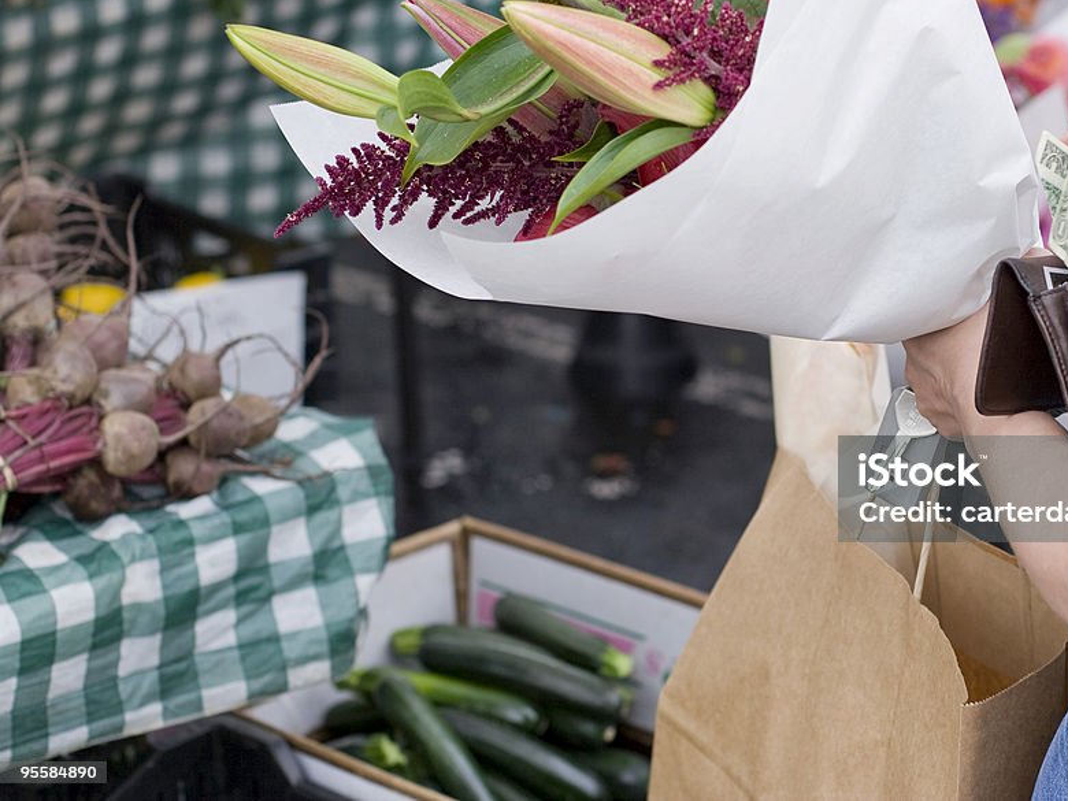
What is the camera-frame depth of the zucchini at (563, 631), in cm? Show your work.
Edge pixels: (494, 605), (634, 670)
Real size parallel to the image plane: about 10.6 cm
Apparent size = sqrt((634 - 494)^2 + (670 - 605)^2) = 154 px
Focal length: about 3460 px
Depth = focal length * real size / apparent size = 3460 * 10.6 / 154 = 238.2 cm
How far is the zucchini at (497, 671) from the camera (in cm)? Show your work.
Edge pixels: (391, 643), (624, 715)
Real size parallel to the image plane: about 16.5 cm
Apparent size = sqrt((624 - 391)^2 + (715 - 643)^2) = 244 px
Depth = focal length * real size / apparent size = 3460 * 16.5 / 244 = 234.0 cm
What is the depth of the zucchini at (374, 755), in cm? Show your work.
Edge pixels: (334, 740), (410, 770)
Real size parallel to the image plane: about 5.3 cm
Apparent size = sqrt((410 - 334)^2 + (770 - 740)^2) = 82 px
Depth = focal length * real size / apparent size = 3460 * 5.3 / 82 = 223.6 cm
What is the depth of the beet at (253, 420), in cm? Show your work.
Edge pixels: (248, 392), (248, 448)
Real size parallel to the image plane: about 3.3 cm
Apparent size = 448 - 392 = 56 px
Depth = focal length * real size / apparent size = 3460 * 3.3 / 56 = 203.9 cm
